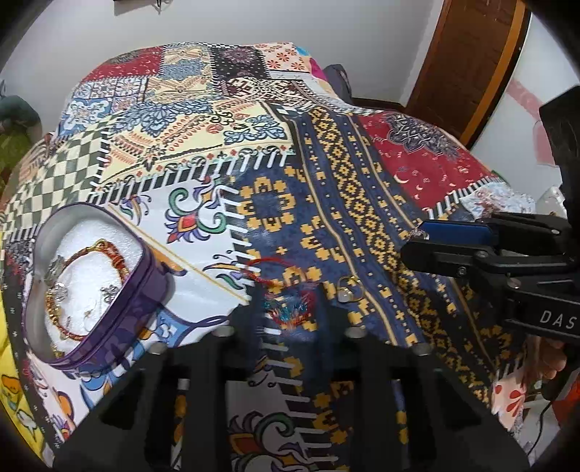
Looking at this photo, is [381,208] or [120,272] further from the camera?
[381,208]

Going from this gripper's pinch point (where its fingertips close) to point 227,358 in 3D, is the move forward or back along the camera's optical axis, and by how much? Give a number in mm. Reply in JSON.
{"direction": "back", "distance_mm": 64}

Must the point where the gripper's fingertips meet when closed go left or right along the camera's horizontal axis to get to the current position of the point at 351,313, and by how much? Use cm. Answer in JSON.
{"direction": "right", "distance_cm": 3.5}

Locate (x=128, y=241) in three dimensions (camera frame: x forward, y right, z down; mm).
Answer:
(96, -87, 4)

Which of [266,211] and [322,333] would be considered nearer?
[322,333]

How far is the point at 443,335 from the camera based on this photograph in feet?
0.381

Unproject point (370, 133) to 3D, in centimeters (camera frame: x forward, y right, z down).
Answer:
(21.3, 8.6, -10.9)

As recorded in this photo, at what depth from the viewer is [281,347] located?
105 mm

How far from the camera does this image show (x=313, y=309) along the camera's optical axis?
118mm

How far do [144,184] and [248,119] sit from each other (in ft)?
0.364

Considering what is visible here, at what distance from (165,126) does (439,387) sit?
242 millimetres

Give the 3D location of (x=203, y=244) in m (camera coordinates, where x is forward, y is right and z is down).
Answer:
(0.131, -0.054, 0.007)

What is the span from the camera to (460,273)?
0.274 ft

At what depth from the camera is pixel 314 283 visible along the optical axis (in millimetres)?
128

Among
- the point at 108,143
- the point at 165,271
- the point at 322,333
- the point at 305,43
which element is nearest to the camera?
the point at 322,333

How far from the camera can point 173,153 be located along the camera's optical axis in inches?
5.65

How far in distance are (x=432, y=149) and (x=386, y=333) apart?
0.191 m

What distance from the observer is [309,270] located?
0.438ft

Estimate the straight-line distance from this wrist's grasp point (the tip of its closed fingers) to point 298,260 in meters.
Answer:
0.020

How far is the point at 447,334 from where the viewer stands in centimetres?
11.6

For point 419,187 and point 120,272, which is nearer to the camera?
point 120,272

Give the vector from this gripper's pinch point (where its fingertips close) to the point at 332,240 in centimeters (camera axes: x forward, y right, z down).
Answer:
(2.1, 2.9, -3.0)

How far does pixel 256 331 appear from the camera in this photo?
8.0 centimetres

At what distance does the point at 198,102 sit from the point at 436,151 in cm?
25.3

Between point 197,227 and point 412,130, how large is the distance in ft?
0.809

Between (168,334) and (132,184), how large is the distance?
109 millimetres

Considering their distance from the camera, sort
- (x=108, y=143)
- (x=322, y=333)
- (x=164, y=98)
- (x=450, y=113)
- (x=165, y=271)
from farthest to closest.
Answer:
(x=450, y=113) → (x=164, y=98) → (x=108, y=143) → (x=165, y=271) → (x=322, y=333)
